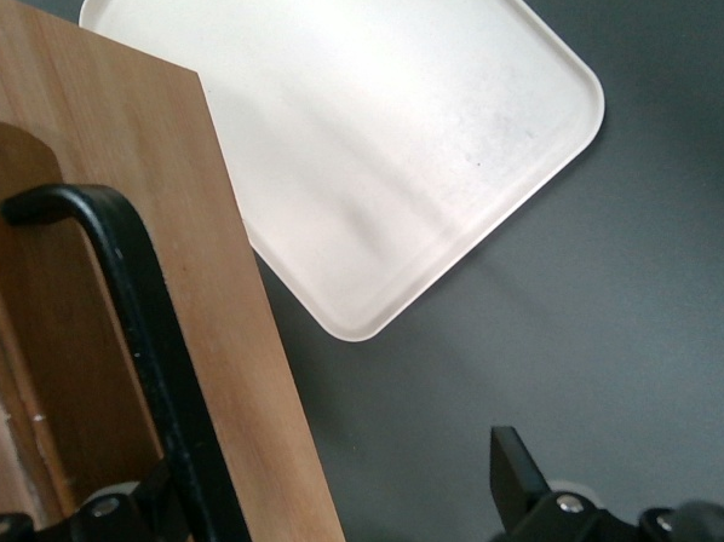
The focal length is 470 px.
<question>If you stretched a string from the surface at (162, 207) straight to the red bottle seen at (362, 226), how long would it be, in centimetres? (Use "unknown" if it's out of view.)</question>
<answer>unknown</answer>
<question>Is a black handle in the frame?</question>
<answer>yep</answer>
